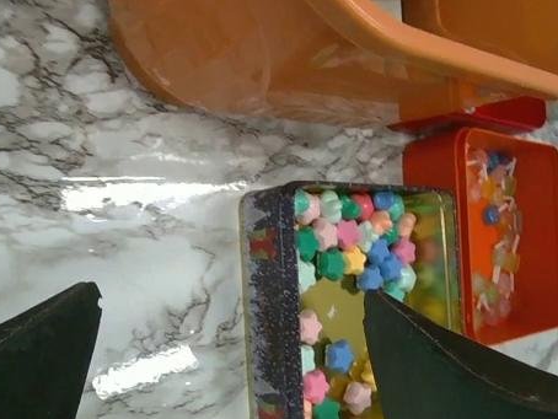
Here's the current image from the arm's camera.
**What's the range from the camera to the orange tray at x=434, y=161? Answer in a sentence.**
By my estimate, the orange tray at x=434, y=161 is 0.405m from the camera.

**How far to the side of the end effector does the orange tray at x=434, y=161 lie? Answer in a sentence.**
I need to move sideways to line up with the orange tray at x=434, y=161, and the move is 0.164m to the right.

